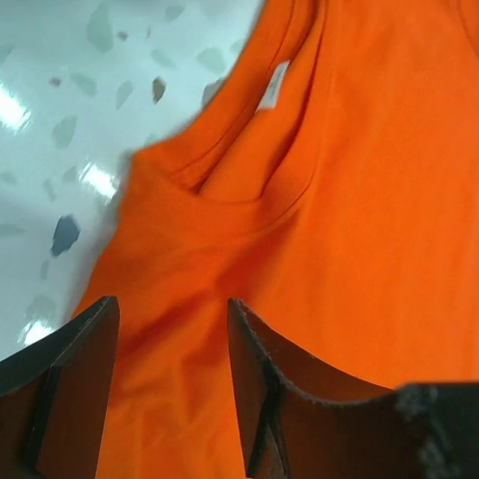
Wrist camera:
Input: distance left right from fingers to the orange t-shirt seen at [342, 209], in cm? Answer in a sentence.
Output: Measured sideways from the fingers, the position of the orange t-shirt seen at [342, 209] is 11.1 centimeters right.
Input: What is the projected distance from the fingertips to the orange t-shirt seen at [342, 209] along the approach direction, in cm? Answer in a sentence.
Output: Looking down the gripper's axis, the fingertips are behind the orange t-shirt seen at [342, 209] by 11.2 centimeters.
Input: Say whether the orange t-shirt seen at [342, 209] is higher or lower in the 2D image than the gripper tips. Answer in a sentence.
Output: In the 2D image, the orange t-shirt seen at [342, 209] appears higher than the gripper tips.
